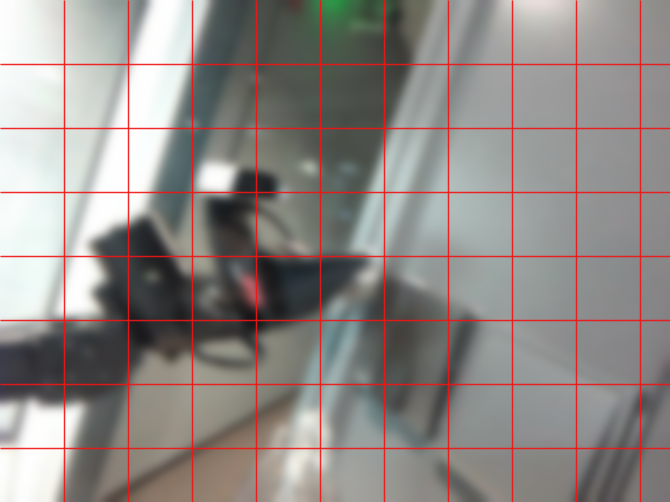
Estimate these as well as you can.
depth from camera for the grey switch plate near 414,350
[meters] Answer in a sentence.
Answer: It's about 0.31 m away.
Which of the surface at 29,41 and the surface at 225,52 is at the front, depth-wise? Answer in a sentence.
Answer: The surface at 29,41 is closest.
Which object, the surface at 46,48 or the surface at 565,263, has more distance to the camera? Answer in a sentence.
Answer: The surface at 46,48 is further.
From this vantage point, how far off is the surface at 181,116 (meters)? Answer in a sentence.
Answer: The camera is 1.33 m from the surface at 181,116.
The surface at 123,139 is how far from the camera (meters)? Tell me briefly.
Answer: Somewhere near 1.28 m.
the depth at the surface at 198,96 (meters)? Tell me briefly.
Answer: 1.37 m.
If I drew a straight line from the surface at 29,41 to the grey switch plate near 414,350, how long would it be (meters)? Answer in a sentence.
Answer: It comes to 1.24 m.
